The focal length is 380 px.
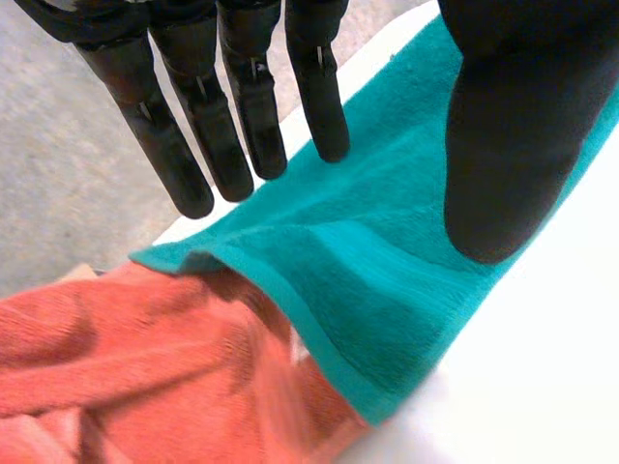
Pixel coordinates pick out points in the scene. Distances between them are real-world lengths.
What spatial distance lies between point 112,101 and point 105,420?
1.741 feet

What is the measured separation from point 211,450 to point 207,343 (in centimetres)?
6.5

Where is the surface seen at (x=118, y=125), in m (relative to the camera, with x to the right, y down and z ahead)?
(-0.307, -0.176, 0.603)

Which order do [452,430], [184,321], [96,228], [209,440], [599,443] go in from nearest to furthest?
[599,443] < [452,430] < [209,440] < [184,321] < [96,228]

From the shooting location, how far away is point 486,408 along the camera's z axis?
0.185m

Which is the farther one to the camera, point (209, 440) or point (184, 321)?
point (184, 321)

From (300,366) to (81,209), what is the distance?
1.657 feet

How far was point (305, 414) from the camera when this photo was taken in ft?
0.710

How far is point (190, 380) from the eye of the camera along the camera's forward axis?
242 millimetres

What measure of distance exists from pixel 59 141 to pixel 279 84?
405 millimetres

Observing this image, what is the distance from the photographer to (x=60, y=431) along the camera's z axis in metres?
0.186

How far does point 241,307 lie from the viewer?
280 mm

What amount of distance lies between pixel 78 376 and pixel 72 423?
2.8cm

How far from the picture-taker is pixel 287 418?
8.62 inches

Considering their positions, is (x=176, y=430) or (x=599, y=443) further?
(x=176, y=430)

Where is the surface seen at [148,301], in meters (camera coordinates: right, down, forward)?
(-0.120, 0.049, 0.280)

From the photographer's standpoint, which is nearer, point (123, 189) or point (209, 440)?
point (209, 440)

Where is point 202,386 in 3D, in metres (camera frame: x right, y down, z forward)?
(-0.069, 0.097, 0.241)

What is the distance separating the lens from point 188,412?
23.1 centimetres

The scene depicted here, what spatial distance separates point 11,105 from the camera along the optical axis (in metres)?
0.522

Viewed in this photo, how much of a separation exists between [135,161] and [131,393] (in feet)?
1.609

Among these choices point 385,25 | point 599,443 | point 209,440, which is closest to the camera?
point 599,443

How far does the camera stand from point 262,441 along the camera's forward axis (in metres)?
0.218
